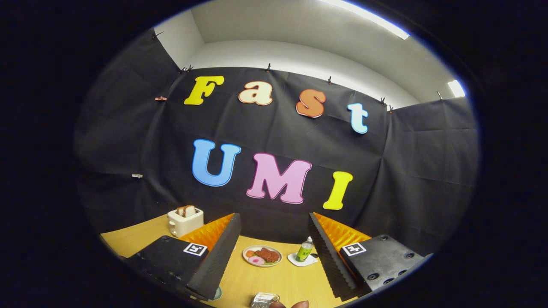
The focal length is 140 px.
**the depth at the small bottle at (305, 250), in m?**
0.499 m from the camera.

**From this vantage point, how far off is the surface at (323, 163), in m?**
Looks like 0.810 m.

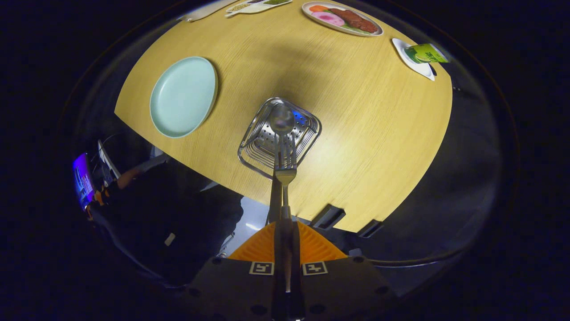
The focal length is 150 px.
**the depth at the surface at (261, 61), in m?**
0.198 m from the camera.

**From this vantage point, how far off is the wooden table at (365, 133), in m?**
Looks like 0.246 m.

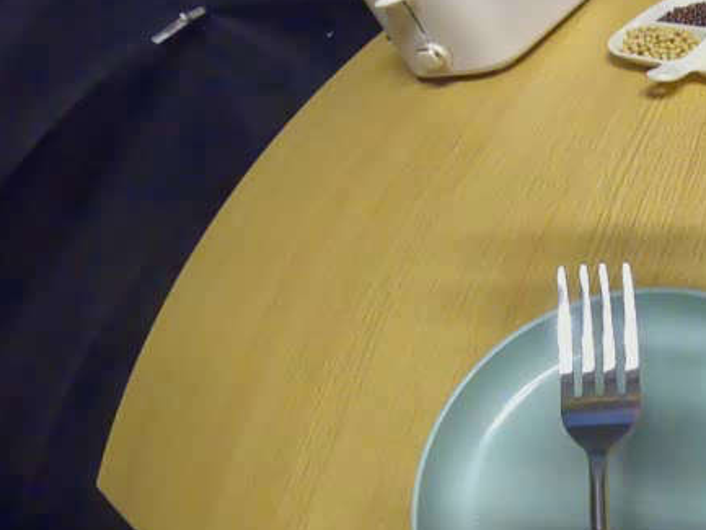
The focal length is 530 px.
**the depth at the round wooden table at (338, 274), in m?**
0.388 m from the camera.

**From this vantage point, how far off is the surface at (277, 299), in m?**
Looks like 0.418 m.

